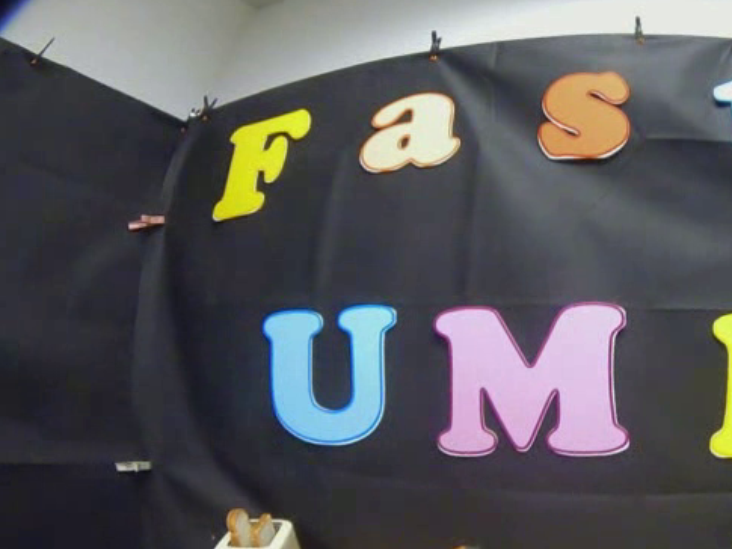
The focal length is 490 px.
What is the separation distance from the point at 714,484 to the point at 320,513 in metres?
0.794

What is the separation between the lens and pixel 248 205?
1.221m

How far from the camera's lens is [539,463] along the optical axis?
76.1 centimetres

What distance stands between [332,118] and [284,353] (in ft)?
2.066

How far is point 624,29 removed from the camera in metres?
0.964

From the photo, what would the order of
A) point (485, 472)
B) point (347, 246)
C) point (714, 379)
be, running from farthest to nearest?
point (347, 246), point (485, 472), point (714, 379)

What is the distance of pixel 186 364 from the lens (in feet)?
3.933

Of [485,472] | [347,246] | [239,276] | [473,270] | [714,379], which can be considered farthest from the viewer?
[239,276]

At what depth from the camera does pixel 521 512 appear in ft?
2.475

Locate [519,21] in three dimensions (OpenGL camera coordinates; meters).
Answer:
(0.294, 0.760, -1.098)

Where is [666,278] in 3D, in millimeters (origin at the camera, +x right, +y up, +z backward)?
(514, 3, -743)

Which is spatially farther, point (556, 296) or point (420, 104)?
point (420, 104)

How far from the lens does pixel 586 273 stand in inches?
31.90

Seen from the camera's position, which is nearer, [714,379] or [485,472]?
[714,379]

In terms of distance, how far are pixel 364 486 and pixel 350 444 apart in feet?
0.323

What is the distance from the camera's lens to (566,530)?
0.709m

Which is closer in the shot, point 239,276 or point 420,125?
point 420,125

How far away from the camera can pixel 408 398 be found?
901 mm

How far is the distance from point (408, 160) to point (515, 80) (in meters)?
0.305

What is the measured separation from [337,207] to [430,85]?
37.9cm

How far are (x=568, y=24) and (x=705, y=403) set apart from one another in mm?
1068

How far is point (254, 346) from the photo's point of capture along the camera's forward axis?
109.9 cm

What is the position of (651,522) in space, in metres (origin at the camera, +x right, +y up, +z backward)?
(0.454, -0.497, -0.643)
